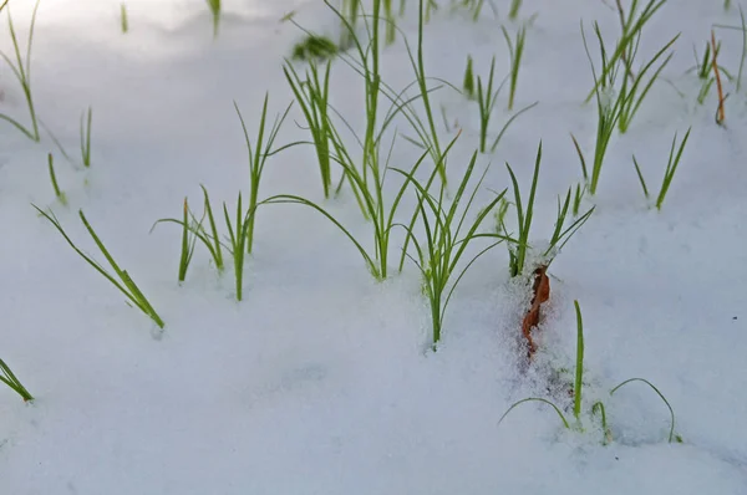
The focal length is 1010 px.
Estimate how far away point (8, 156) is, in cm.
59.4
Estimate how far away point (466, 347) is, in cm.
48.6
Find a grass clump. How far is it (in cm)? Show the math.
Location: (447, 239)
Edges: (432, 343), (474, 152)
Apparent size = √((474 - 432)² + (343 - 152)²) = 196 px
True size ≈ 9.6 cm
Distance from the camera = focal length · true size / apparent size = 1010 · 9.6 / 196 = 49.5 cm
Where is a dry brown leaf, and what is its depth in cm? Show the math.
Location: (535, 306)
Edges: (529, 358), (544, 266)
Apparent size = √((544 - 529)² + (358 - 266)²) = 93 px
True size ≈ 4.5 cm
Distance from the camera = focal length · true size / apparent size = 1010 · 4.5 / 93 = 48.9 cm
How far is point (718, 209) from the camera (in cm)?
54.4
